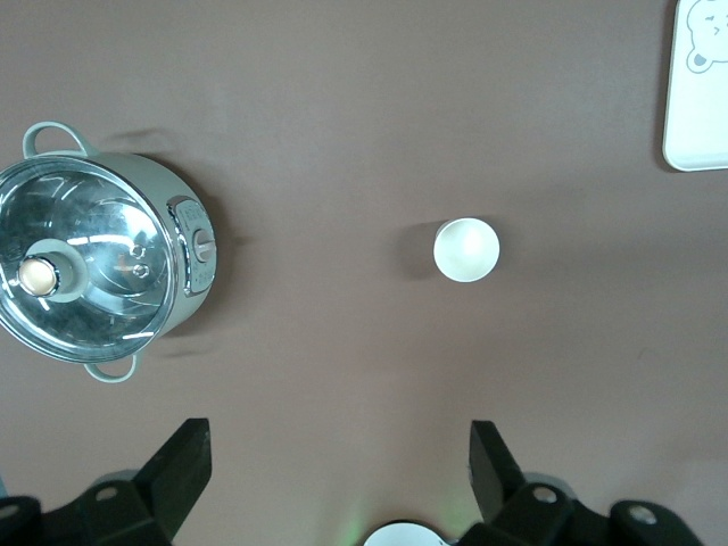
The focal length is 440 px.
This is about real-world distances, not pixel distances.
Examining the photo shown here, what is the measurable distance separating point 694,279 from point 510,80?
37.3 cm

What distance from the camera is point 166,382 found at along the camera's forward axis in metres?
0.678

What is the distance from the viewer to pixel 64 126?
481 millimetres

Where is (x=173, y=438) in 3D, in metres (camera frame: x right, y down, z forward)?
(-0.060, 0.050, 0.136)

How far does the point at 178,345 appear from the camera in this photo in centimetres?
66.2

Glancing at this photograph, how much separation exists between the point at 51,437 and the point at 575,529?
0.856 metres

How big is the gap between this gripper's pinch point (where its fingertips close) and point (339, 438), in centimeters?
55.8

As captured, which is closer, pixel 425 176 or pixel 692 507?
pixel 425 176

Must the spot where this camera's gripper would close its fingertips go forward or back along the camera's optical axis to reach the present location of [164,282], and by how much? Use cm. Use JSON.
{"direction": "forward", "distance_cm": 37.0}

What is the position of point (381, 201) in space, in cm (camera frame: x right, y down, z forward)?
(1.9, -10.3, 59.6)

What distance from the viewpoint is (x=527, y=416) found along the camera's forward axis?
664mm

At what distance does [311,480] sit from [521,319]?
419 mm

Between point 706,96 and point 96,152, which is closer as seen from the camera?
point 96,152

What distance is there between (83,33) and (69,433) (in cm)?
59.8

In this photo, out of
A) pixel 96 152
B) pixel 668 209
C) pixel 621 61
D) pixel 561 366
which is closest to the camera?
pixel 96 152

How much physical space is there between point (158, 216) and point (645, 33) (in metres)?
0.615

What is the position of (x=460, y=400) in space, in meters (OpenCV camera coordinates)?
(0.139, 0.185, 0.663)

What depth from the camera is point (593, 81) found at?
0.547m

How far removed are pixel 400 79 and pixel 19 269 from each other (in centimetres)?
47.9

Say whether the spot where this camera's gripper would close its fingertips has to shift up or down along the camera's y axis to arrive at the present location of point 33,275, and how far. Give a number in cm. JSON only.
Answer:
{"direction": "up", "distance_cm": 6.4}

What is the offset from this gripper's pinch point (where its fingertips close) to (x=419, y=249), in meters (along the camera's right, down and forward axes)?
(0.081, -0.101, 0.446)

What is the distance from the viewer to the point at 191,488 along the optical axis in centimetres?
13.7

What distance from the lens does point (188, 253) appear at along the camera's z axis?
1.679ft

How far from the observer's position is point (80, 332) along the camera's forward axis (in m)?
0.537

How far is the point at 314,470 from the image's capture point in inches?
27.75

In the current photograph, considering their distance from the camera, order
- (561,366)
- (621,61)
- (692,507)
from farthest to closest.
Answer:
1. (692,507)
2. (561,366)
3. (621,61)

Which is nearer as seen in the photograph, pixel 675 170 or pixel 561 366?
pixel 675 170
